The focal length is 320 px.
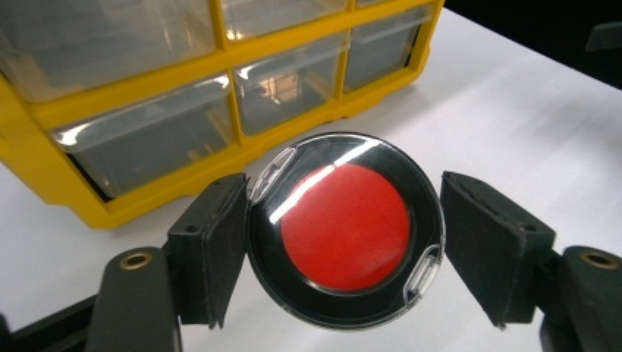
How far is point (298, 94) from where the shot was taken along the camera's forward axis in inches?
12.36

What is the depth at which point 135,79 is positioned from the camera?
0.657 ft

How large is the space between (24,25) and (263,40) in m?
0.137

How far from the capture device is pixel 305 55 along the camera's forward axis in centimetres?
27.1

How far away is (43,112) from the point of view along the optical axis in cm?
17.7

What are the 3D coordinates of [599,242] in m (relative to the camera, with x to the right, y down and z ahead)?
(0.259, 0.060, 0.284)

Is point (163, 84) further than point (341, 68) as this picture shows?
No

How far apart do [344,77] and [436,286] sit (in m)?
0.218

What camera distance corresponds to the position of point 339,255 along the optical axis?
3.13 inches

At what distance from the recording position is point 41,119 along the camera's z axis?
178 mm

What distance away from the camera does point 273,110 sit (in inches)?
12.08

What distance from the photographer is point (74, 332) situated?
0.200 feet

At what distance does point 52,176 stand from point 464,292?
11.85 inches

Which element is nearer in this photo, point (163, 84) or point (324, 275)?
point (324, 275)

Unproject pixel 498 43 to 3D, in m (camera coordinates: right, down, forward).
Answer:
(0.299, -0.213, 0.506)

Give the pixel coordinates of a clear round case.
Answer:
(345, 229)

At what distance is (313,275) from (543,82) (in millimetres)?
508

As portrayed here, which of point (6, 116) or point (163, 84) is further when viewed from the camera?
point (163, 84)
